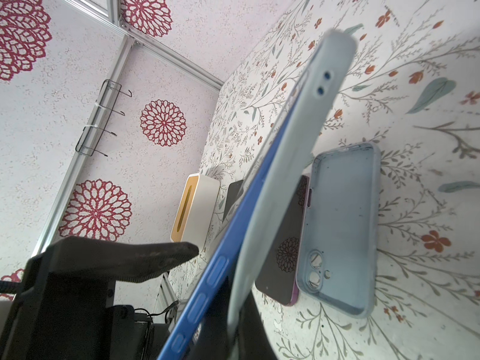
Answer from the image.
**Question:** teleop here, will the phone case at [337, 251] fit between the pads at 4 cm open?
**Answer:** no

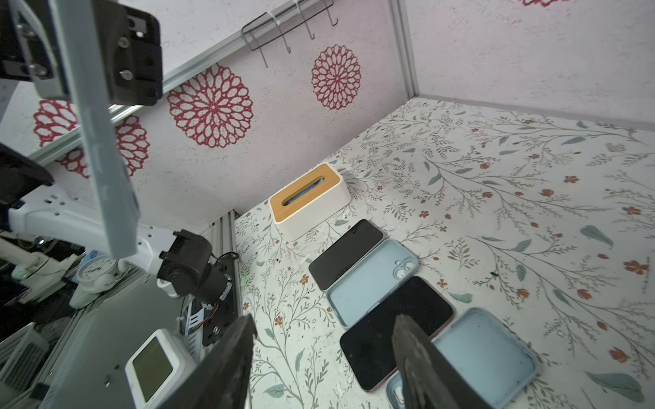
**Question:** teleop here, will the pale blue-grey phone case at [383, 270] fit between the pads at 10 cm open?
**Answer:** yes

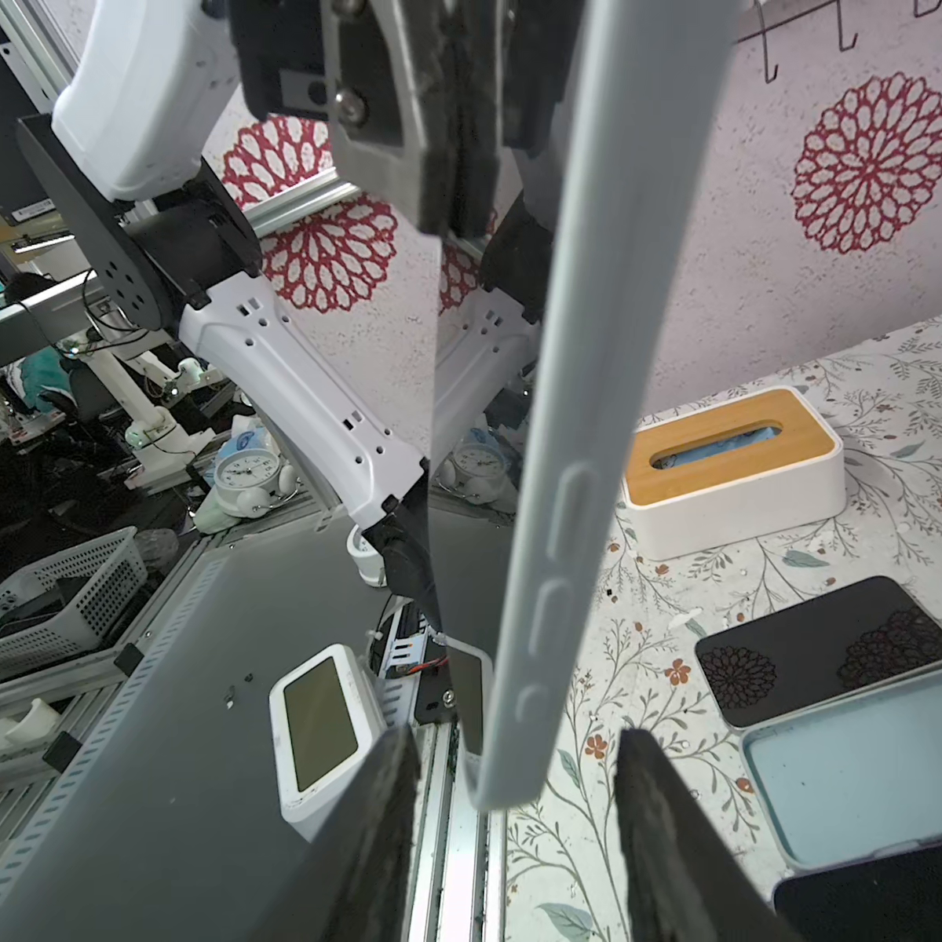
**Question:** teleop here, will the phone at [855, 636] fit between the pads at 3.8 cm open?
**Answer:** no

